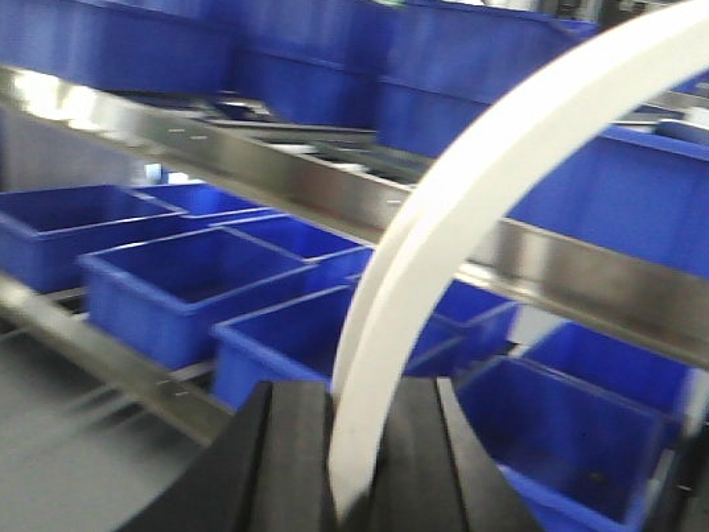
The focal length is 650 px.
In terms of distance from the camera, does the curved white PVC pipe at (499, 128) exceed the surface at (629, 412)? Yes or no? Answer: no
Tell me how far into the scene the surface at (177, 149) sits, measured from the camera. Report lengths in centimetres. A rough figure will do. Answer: 115
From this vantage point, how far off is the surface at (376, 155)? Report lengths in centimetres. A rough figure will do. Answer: 130
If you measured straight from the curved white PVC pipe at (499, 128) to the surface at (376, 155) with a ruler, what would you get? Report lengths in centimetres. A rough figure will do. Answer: 122
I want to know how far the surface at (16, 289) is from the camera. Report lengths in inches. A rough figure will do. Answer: 62
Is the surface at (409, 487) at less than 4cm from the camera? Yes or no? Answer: no
